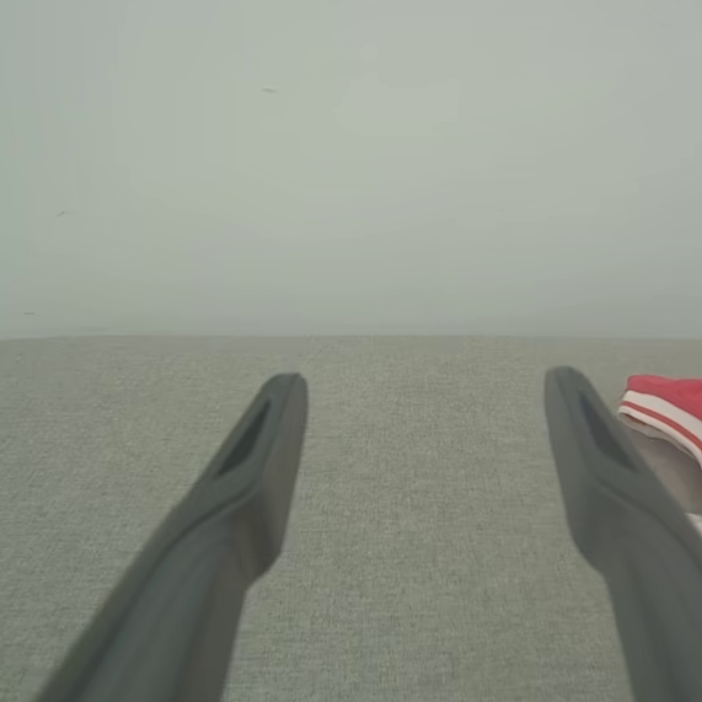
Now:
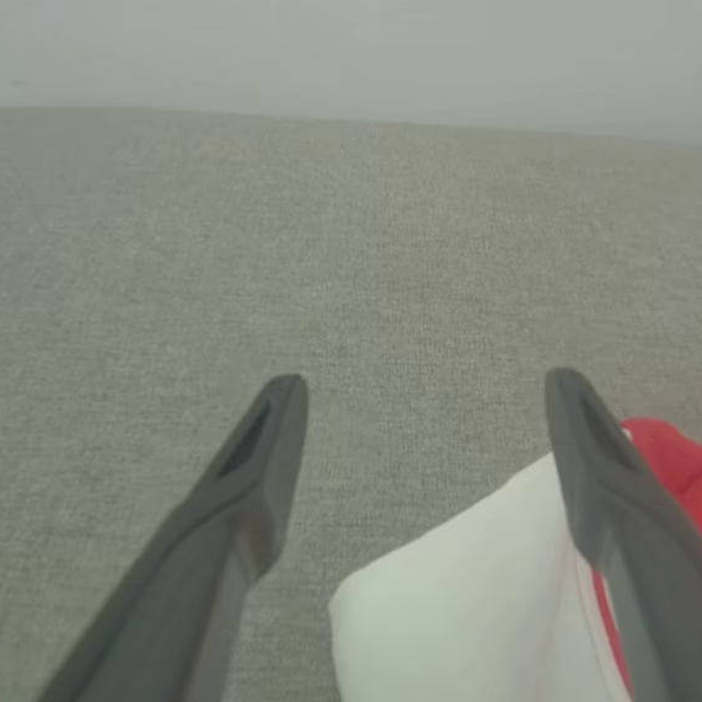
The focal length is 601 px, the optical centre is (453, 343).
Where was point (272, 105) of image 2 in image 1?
[241, 321]
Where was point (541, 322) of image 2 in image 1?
[421, 492]
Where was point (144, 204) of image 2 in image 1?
[121, 417]
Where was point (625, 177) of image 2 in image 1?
[509, 371]
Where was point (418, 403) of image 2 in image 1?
[316, 561]
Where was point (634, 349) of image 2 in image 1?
[492, 509]
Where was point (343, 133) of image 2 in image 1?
[287, 350]
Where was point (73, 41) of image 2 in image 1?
[78, 280]
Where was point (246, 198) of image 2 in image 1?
[202, 407]
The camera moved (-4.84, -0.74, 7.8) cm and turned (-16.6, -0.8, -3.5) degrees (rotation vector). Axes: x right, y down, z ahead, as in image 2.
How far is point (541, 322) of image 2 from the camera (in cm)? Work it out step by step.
Same point in image 1: (421, 492)
Lens distortion: small
Corrected for the turn = (421, 492) rotated by (16.6, 0.8, 3.5) degrees = (427, 313)
Disparity in x = 427 - 541 = -114 px
Pixels from centre = 427 - 453 = -26 px
Depth = (focal length * move right - pixels from centre * move ahead) / disparity = (601 * (-4.84) - (-26) * 7.8) / (-114) = (-2908.84 - (-202.8)) / (-114) = -2706.04 / (-114) = 23.7 cm
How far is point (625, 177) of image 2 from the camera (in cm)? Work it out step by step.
Same point in image 1: (509, 371)
Lens distortion: small
Corrected for the turn = (509, 371) rotated by (16.6, 0.8, 3.5) degrees = (523, 198)
Disparity in x = 523 - 625 = -102 px
Pixels from centre = 523 - 453 = 70 px
Depth = (focal length * move right - pixels from centre * move ahead) / disparity = (601 * (-4.84) - 70 * 7.8) / (-102) = (-2908.84 - 546) / (-102) = -3454.84 / (-102) = 33.9 cm
